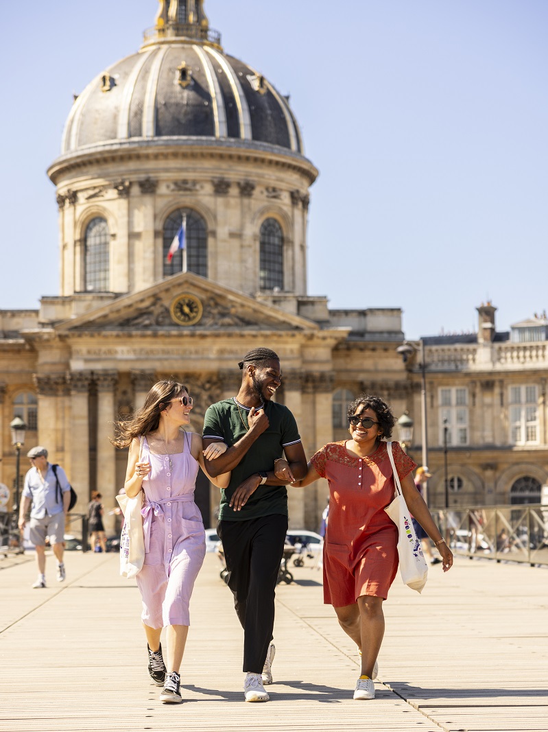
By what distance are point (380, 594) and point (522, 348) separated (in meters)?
55.5

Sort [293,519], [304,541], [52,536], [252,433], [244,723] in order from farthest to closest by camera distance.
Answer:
[293,519], [304,541], [52,536], [252,433], [244,723]

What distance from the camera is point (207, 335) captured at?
188 feet

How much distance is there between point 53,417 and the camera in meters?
58.1

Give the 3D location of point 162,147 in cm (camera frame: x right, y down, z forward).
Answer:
(-507, -995, 6347)

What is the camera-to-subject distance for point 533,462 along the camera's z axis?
205ft

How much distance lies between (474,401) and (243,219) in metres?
13.6

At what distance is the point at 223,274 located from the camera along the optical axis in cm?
6378

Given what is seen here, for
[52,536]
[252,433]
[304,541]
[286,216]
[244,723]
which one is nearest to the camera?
[244,723]

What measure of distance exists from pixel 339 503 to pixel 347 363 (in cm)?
5170

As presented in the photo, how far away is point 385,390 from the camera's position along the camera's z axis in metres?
61.2

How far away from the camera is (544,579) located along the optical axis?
22.0 meters

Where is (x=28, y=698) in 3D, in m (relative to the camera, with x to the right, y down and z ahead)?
(-1.63, 2.21, 9.25)

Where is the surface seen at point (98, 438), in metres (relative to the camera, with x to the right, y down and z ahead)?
(-7.21, 2.99, 57.12)

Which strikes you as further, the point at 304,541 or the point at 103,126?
the point at 103,126

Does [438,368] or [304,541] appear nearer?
[304,541]

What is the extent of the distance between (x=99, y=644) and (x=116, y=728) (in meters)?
4.67

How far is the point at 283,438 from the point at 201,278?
47.4 m

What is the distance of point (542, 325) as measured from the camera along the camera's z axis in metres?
67.3

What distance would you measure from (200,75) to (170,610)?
190 feet

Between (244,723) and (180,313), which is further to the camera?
(180,313)

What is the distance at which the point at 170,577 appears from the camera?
950cm

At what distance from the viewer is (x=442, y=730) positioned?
25.7 ft
